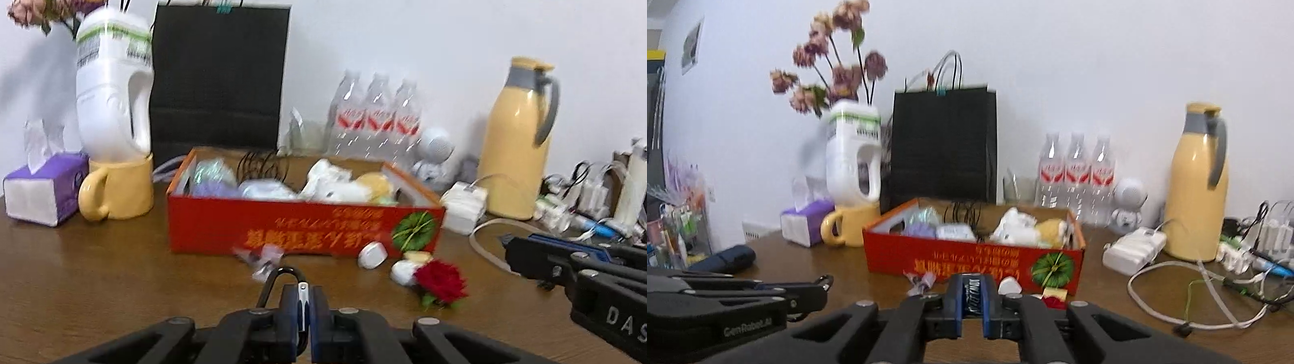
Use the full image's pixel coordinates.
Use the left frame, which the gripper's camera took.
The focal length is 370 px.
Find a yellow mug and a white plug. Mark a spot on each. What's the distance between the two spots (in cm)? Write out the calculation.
Yellow mug: at (120, 189), depth ≈ 44.8 cm
White plug: at (373, 256), depth ≈ 41.1 cm
Gap in the image plane ≈ 33.4 cm
Depth gap = 44.8 − 41.1 = 3.7 cm
Total distance = √(gap in the image plane² + depth gap²) = √(33.4² + 3.7²) = 33.6 cm
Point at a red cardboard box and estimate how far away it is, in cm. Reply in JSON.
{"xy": [302, 231], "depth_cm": 40.9}
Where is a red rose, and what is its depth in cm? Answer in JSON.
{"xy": [440, 280], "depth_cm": 35.2}
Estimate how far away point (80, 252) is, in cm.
36.4
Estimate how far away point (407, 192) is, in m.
0.538
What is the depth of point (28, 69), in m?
0.645
